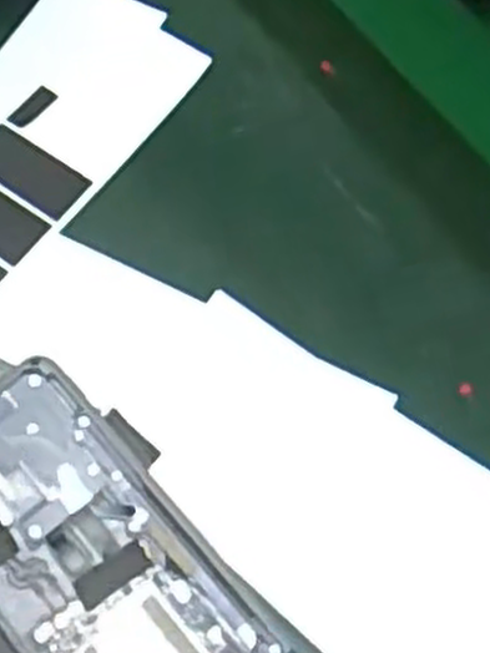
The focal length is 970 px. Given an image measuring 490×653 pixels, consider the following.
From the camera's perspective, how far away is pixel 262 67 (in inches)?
17.10

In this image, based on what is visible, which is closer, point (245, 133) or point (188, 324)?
point (188, 324)

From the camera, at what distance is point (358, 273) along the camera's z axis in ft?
1.318

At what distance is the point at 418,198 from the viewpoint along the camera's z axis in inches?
16.66

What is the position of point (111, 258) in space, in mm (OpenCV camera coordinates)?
(-53, -27, 382)

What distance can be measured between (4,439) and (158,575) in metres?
0.068

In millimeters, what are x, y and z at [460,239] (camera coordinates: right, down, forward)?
(90, -37, 415)

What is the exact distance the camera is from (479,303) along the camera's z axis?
15.79 inches

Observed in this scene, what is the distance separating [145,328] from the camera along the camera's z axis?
1.226 ft

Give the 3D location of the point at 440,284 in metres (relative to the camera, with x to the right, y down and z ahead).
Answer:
(0.080, -0.018, 0.404)

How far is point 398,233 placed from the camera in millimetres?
415

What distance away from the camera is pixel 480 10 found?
18.59 inches

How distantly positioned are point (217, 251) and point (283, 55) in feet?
0.356

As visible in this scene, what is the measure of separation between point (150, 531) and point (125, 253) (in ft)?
0.397

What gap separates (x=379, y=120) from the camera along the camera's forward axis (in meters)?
0.438

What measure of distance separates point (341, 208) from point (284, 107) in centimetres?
5.5

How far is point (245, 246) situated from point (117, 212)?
0.179 ft

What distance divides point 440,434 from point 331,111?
154 mm

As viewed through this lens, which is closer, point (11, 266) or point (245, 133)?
point (11, 266)

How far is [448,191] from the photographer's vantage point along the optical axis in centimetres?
42.6
